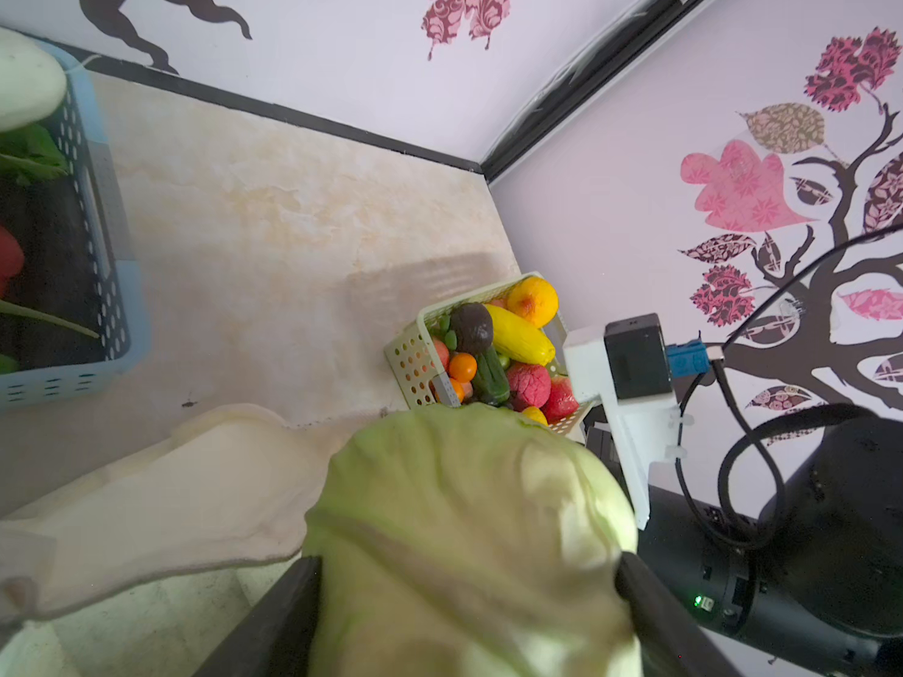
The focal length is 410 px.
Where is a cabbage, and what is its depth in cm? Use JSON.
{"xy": [472, 528], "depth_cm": 8.1}
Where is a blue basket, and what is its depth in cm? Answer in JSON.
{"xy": [119, 290], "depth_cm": 24.8}
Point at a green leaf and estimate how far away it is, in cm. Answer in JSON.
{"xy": [17, 153], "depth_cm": 24.5}
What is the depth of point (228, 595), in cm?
30.0
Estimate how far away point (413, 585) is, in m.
0.076
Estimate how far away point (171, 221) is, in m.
0.362
